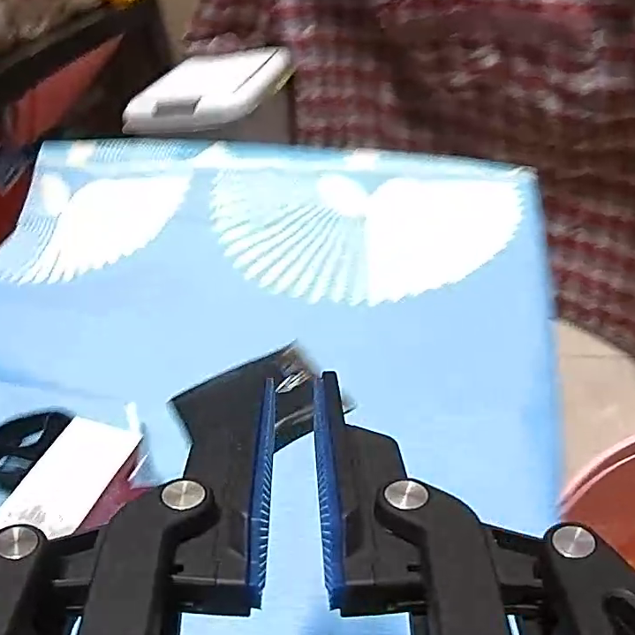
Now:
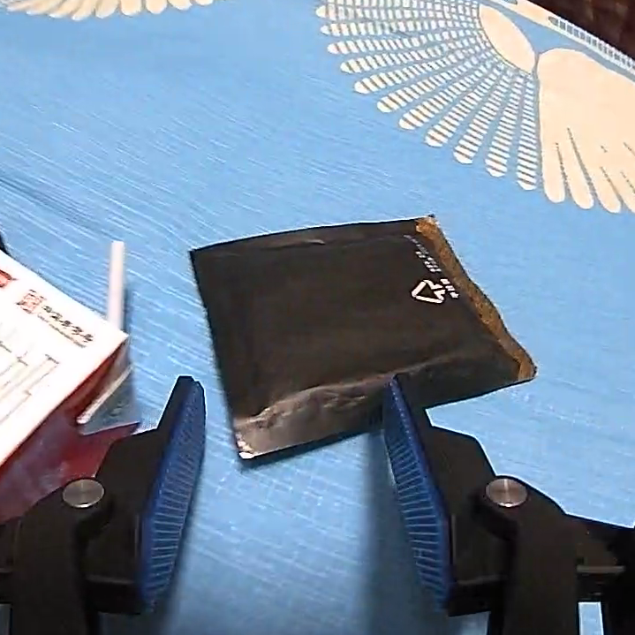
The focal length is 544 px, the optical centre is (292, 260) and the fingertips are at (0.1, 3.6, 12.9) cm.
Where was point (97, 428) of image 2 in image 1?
[139, 483]
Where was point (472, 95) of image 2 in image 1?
[321, 251]
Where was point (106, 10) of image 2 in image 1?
[81, 269]
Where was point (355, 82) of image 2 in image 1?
[244, 273]
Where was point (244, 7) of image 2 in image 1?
[167, 240]
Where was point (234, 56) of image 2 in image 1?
[167, 279]
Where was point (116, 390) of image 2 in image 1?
[144, 462]
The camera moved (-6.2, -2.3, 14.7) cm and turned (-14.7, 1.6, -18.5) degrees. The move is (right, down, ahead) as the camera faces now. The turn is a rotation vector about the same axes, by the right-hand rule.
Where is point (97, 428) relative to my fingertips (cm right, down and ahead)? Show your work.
Same point in image 1: (139, 483)
Lens distortion: too large to triangulate
Estimated depth ≈ 11.4 cm
Right of the camera ≈ -4.4 cm
Down from the camera ≈ 3.8 cm
From the fingertips = (right, down, depth) - fingertips = (-4.4, 3.8, 11.4) - (0.1, 3.6, 12.9) = (-4.5, 0.2, -1.5) cm
Between the fingers? maybe
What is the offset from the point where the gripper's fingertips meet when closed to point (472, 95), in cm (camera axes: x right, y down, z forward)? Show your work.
Same point in image 1: (321, 251)
Lens distortion: too large to triangulate
Estimated depth ≈ 25.3 cm
Right of the camera ≈ 9.0 cm
Down from the camera ≈ -8.2 cm
From the fingertips = (right, down, depth) - fingertips = (9.0, -8.2, 25.3) - (0.1, 3.6, 12.9) = (8.9, -11.8, 12.4) cm
Between the fingers? no
